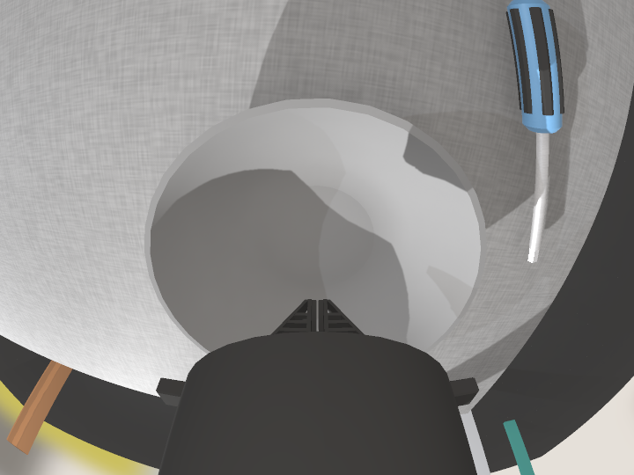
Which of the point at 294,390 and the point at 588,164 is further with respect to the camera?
the point at 588,164

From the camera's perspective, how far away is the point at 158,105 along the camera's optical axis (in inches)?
5.01

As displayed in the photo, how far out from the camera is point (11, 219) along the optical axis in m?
0.159

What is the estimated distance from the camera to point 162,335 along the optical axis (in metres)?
0.212

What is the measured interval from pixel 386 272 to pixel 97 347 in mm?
279

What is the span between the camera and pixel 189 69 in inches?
4.71

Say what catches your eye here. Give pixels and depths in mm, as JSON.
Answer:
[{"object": "bowl", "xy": [314, 226], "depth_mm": 157}, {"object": "screwdriver", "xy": [537, 91], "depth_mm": 102}]

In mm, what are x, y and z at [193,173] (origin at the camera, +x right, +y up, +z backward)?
(-49, 25, -112)

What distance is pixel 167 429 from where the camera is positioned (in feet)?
6.693

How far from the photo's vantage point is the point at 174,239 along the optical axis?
0.130 metres

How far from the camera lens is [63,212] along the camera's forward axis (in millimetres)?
157

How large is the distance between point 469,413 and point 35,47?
1.671m

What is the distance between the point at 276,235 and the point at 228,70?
0.088 m

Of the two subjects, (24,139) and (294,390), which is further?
(24,139)

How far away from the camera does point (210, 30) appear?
11.0 cm

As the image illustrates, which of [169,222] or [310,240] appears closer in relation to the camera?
[169,222]

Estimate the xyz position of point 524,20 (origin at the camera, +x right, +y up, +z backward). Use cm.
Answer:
(9.3, 9.7, -8.7)

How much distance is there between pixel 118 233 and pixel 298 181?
12.3cm
